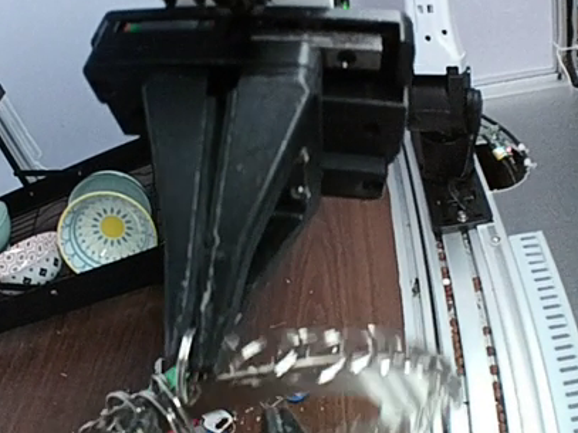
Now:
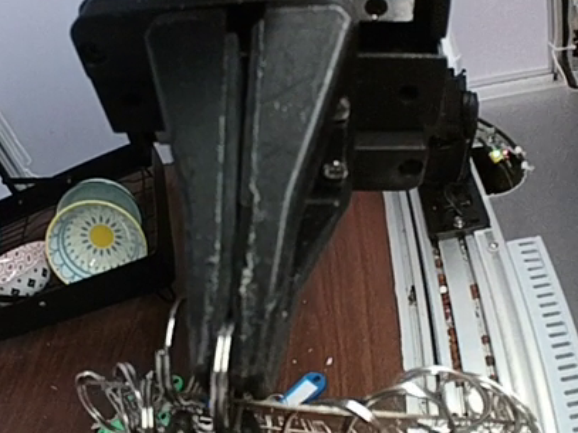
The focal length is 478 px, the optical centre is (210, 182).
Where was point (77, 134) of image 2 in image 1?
[88, 127]
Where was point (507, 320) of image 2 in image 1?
[508, 312]
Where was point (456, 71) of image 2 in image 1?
[460, 69]
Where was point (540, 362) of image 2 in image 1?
[540, 353]
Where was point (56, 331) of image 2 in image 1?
[66, 320]
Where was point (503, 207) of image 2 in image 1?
[506, 203]
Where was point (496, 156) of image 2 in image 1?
[499, 153]
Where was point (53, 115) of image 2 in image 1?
[64, 109]
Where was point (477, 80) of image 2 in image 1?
[481, 79]
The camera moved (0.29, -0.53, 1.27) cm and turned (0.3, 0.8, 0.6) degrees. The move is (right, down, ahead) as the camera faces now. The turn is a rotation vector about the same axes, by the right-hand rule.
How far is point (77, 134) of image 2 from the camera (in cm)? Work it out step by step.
In image 1: (88, 127)
Lens distortion: small
Without the rotation = (88, 127) rotated by (-0.3, -0.8, -0.6) degrees = (80, 131)
Shift in x = 80 - 77 = 3 px, too small to triangulate
Depth ≈ 87.9 cm
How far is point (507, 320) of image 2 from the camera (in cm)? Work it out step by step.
In image 1: (508, 312)
Lens distortion: too large to triangulate
Depth ≈ 35.6 cm
